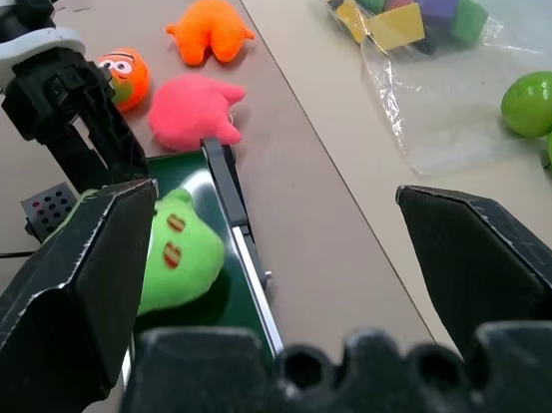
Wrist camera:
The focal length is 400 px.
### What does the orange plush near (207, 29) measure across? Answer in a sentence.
Measured across, the orange plush near (207, 29) comes to 9.8 centimeters.

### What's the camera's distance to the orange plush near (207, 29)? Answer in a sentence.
The orange plush near (207, 29) appears at a camera distance of 50.2 centimeters.

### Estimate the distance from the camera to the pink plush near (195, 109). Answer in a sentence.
The photo places the pink plush near (195, 109) at a depth of 39.6 centimeters.

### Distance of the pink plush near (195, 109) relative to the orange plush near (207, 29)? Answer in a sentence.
The pink plush near (195, 109) lies at a distance from the orange plush near (207, 29) of about 15.9 centimeters.

